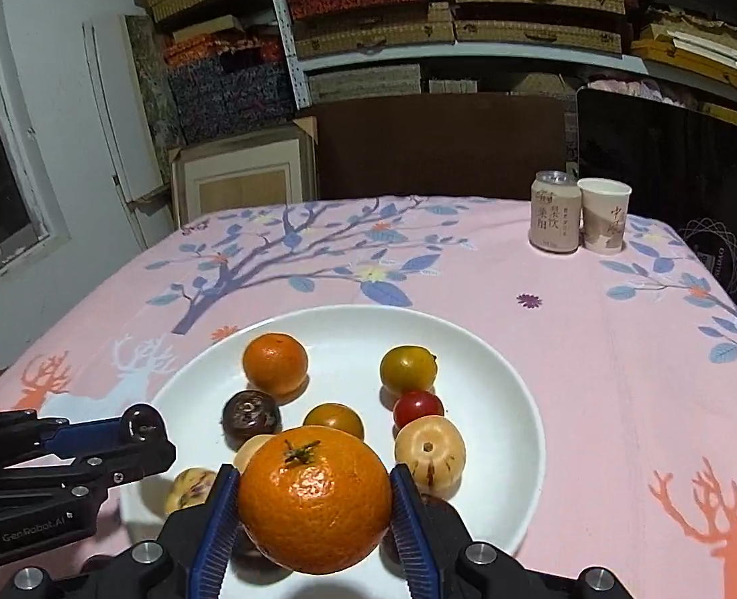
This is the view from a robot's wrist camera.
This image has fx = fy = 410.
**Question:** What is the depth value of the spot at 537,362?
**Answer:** Approximately 12.4 inches

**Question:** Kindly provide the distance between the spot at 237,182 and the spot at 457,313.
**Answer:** Approximately 51.9 inches

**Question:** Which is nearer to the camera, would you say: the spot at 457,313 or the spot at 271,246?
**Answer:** The spot at 457,313

